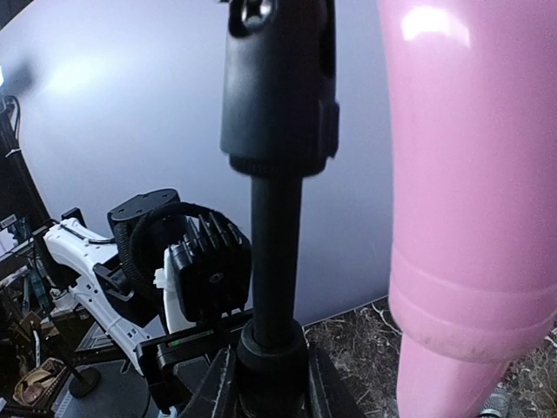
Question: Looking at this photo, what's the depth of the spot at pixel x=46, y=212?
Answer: Maybe 570 millimetres.

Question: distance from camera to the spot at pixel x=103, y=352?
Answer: It's roughly 745 millimetres from the lens.

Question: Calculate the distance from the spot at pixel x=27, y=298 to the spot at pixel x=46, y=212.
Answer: About 3158 millimetres apart.

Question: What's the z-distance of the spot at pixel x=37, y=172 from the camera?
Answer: 542 millimetres, roughly.

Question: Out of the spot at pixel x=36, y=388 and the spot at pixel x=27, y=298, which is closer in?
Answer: The spot at pixel x=36, y=388 is closer to the camera.

